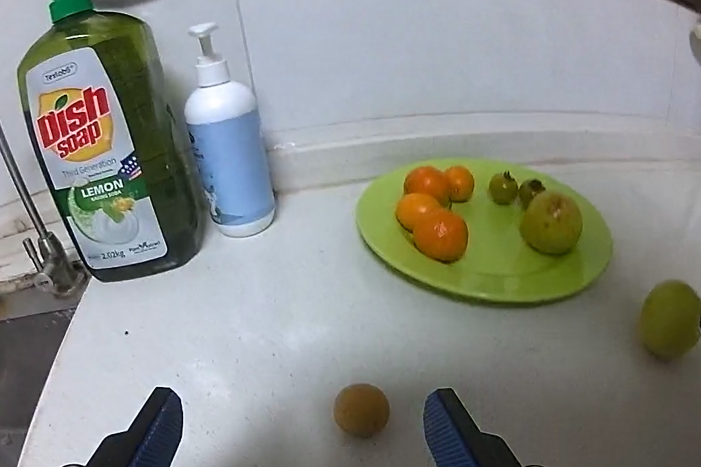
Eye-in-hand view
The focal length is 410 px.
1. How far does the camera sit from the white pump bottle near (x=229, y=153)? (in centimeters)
31.1 centimeters
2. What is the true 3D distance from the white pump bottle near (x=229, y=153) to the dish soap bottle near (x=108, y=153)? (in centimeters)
9.5 centimeters
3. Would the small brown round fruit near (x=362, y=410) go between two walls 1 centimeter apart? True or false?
False
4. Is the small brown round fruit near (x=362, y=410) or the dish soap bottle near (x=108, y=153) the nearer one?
The small brown round fruit
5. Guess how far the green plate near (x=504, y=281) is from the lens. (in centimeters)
26.0 centimeters
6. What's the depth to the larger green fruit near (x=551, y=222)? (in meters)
0.258 meters
